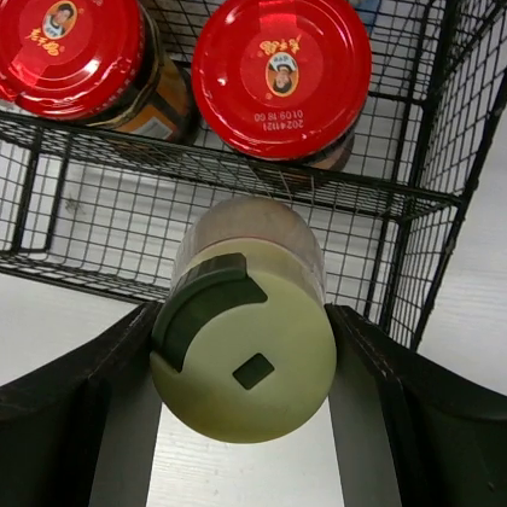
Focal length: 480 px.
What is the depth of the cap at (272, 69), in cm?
17.4
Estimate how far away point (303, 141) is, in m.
0.172
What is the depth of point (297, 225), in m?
0.153
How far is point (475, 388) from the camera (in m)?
0.079
